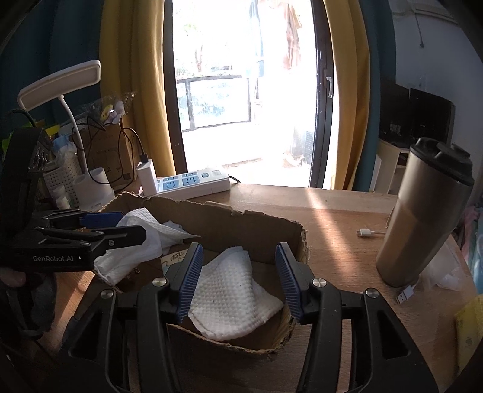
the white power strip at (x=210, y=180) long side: 14.5 centimetres
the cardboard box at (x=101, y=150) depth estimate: 36.1 centimetres
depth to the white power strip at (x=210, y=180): 36.1 centimetres
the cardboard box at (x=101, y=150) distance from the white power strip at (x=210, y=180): 29.9 centimetres
